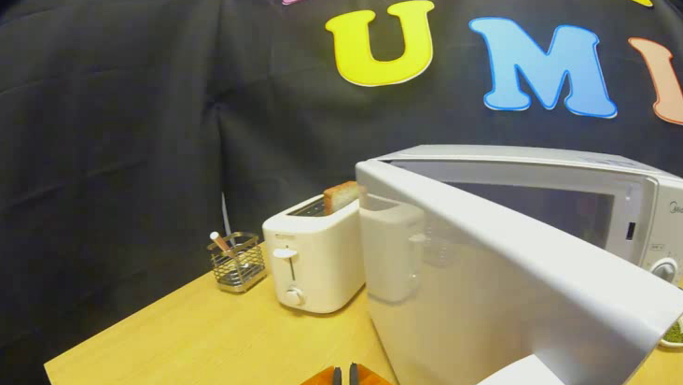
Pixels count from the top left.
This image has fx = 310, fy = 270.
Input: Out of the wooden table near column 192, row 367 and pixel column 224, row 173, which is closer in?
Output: the wooden table near column 192, row 367
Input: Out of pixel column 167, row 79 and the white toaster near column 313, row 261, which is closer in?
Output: the white toaster near column 313, row 261
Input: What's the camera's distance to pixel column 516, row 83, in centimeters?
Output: approx. 61.2 cm
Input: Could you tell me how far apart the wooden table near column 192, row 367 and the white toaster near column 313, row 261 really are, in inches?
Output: approx. 9.8 in
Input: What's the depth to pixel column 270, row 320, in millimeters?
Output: approx. 431 mm
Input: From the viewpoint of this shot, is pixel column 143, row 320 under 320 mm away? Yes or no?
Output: no
